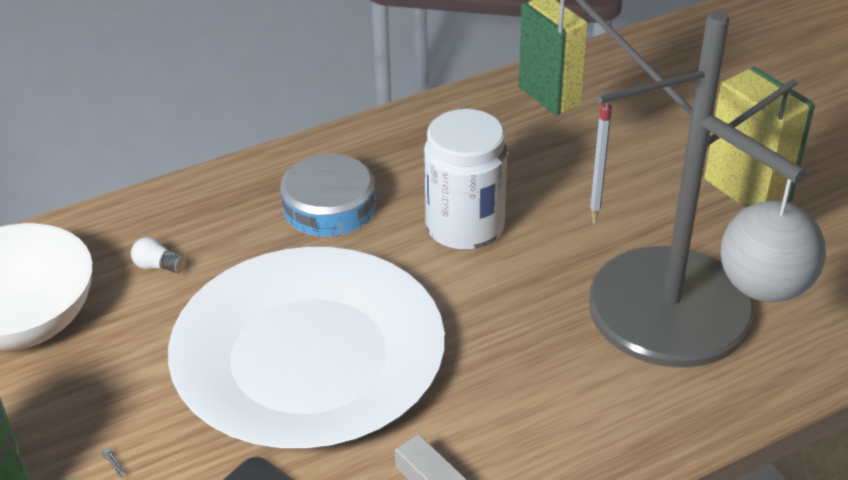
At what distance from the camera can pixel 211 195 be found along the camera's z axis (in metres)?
1.169

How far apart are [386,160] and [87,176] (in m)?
1.424

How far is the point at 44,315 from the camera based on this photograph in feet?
3.442

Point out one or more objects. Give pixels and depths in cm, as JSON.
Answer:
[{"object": "bulb", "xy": [156, 256], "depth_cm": 107.6}, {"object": "ball", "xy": [773, 251], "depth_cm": 87.6}]

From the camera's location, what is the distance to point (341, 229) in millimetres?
1115

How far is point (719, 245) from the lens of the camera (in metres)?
1.109

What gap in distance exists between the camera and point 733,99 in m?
1.014

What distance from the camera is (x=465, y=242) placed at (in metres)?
1.095

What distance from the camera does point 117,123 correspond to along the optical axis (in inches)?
102.78

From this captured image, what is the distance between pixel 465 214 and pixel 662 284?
6.96 inches

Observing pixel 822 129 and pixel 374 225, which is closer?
pixel 374 225

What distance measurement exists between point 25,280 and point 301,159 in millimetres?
284

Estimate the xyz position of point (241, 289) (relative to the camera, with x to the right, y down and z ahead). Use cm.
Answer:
(-15.4, 4.2, 105.5)

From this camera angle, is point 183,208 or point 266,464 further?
point 183,208

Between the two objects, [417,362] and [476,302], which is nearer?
[417,362]

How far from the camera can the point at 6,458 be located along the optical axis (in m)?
0.856

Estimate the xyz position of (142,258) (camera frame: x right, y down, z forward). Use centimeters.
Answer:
(-24.2, 1.6, 107.7)

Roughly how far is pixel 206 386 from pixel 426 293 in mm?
196
